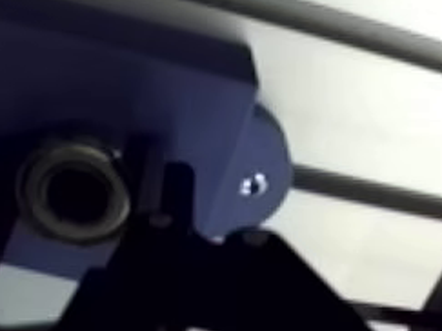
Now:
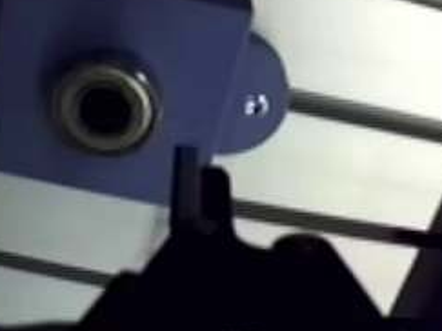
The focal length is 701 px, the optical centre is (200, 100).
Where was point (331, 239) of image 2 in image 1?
hidden
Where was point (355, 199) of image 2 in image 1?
[347, 278]
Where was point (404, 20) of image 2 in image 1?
[416, 89]
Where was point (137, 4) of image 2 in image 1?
[113, 69]
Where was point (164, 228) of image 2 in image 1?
hidden
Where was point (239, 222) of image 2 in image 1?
hidden
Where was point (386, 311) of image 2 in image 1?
out of view
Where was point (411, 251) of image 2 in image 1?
out of view
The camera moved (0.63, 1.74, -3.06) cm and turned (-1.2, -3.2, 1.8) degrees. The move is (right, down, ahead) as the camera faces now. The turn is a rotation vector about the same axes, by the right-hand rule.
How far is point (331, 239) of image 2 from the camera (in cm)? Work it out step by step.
In image 1: hidden, so can't triangulate
Depth by eye: about 27.5 cm
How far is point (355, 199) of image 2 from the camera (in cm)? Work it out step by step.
In image 1: (347, 278)
Lens distortion: too large to triangulate
Depth by eye: about 26.4 cm
